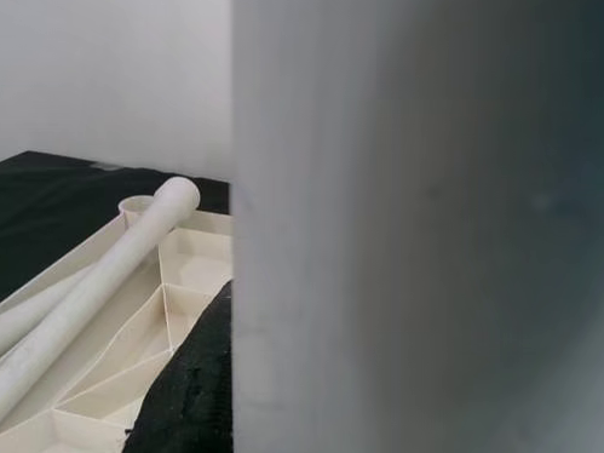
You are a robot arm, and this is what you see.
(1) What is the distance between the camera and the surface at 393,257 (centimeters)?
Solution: 5.1 centimeters
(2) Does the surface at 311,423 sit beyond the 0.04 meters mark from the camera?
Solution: yes
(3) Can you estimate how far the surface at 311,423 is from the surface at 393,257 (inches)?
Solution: 1.0 inches
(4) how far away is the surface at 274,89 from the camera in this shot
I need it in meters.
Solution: 0.051 meters
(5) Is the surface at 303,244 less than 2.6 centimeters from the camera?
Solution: no
